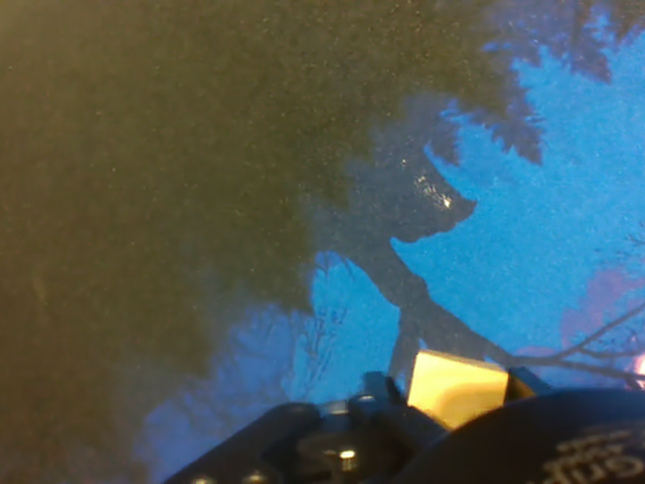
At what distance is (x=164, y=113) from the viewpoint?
261 mm

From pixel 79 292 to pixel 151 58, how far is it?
0.341 feet

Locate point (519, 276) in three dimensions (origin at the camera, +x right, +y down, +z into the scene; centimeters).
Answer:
(7.5, 1.3, 22.8)

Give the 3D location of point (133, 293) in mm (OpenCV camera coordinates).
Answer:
(-78, 22, 256)

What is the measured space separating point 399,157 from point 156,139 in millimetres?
103

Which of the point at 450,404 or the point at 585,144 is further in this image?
the point at 585,144

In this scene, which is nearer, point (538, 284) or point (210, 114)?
point (538, 284)

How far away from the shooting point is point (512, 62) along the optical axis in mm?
236

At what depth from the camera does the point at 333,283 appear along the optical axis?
24.1 cm

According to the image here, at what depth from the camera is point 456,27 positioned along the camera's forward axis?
24.1 cm

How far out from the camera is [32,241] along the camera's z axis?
0.27 meters

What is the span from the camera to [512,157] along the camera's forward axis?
232 millimetres

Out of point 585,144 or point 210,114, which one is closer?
point 585,144

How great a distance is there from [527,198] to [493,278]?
0.110 ft

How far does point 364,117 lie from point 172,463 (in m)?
0.16

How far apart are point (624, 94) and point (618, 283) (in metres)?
0.07

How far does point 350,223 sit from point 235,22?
0.10 meters

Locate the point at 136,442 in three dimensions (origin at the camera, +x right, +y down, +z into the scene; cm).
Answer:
(-7.5, 8.1, 25.0)

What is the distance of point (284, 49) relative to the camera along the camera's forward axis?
254 millimetres

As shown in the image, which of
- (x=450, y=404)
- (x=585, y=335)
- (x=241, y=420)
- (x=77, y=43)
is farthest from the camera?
(x=77, y=43)

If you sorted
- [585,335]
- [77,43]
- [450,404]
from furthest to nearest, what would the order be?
1. [77,43]
2. [585,335]
3. [450,404]

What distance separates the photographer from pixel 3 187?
271mm

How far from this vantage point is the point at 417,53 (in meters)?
0.24
